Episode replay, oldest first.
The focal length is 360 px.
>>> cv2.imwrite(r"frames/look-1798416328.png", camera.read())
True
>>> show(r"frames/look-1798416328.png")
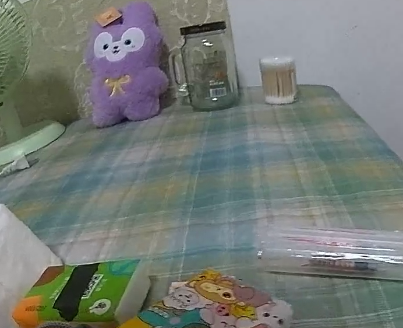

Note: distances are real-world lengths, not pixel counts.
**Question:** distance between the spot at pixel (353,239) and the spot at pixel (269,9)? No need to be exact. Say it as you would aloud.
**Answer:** Fifty-three centimetres.

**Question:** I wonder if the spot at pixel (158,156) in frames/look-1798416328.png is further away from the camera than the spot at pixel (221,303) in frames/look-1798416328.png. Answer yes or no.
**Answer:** Yes.

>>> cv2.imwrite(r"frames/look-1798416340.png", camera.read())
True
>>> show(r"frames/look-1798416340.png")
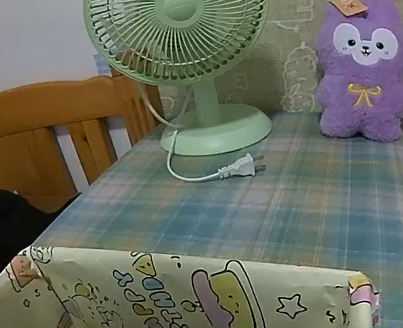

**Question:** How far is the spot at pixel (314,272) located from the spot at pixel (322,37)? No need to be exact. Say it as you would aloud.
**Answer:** Forty-three centimetres.

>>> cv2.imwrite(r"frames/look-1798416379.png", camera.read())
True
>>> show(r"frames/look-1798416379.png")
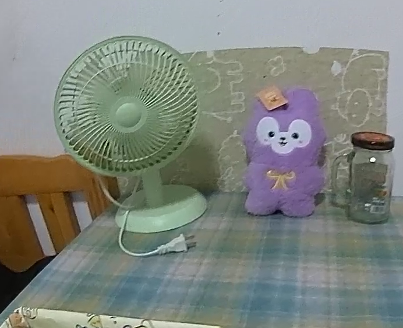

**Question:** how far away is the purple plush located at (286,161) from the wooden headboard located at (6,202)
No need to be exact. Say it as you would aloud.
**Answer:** Seventy-four centimetres.

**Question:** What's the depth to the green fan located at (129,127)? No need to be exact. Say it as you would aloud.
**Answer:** Fifty centimetres.

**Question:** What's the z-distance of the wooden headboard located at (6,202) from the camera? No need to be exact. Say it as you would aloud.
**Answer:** Eighty-eight centimetres.

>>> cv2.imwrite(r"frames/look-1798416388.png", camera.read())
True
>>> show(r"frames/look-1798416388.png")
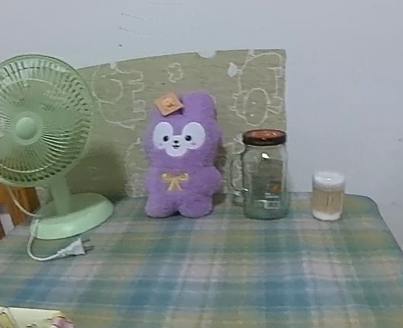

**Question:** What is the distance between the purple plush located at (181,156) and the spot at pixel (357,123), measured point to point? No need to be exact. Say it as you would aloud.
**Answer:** Thirty-three centimetres.

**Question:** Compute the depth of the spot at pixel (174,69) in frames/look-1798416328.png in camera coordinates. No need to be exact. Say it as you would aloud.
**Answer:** Sixty-six centimetres.

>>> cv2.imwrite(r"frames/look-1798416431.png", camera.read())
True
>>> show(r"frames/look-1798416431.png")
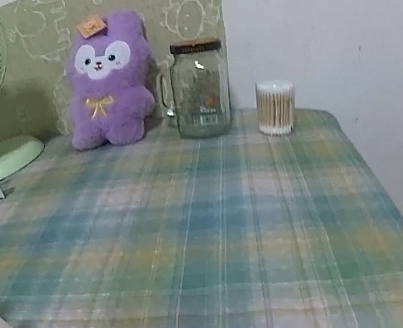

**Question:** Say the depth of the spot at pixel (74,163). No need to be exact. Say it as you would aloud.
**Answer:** Fifty-one centimetres.

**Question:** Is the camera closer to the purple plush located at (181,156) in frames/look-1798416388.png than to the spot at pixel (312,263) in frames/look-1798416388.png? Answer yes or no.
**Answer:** No.

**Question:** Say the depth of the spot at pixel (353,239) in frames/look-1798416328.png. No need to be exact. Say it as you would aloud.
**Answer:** Nineteen centimetres.

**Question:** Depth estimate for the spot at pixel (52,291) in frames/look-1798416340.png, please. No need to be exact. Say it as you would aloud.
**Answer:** Twenty centimetres.

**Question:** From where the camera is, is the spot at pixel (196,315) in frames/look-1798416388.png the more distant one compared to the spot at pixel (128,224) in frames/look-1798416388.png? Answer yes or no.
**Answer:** No.

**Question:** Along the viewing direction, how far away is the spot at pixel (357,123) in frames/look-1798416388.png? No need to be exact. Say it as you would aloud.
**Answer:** Sixty-three centimetres.

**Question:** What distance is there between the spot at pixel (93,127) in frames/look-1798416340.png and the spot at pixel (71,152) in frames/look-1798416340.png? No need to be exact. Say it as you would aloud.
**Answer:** Twelve centimetres.

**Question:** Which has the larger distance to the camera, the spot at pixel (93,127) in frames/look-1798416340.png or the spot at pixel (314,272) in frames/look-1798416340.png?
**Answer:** The spot at pixel (93,127) in frames/look-1798416340.png.

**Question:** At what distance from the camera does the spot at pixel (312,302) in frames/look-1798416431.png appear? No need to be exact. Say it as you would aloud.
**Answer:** Twenty-three centimetres.

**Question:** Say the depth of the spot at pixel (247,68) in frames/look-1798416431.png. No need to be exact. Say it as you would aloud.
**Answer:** Sixty centimetres.

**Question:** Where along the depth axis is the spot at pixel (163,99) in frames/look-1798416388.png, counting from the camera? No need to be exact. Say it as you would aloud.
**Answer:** Sixty-five centimetres.

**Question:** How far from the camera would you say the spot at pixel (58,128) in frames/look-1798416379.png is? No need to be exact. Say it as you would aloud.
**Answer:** Fifty centimetres.

